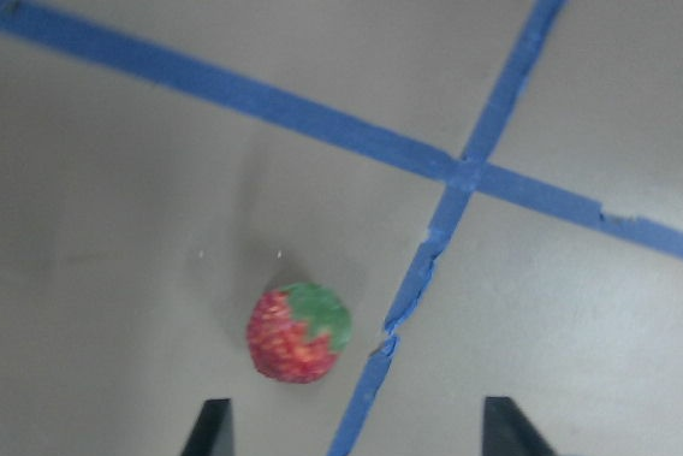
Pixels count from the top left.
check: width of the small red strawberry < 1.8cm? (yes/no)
no
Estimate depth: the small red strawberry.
It's about 18.3cm away.
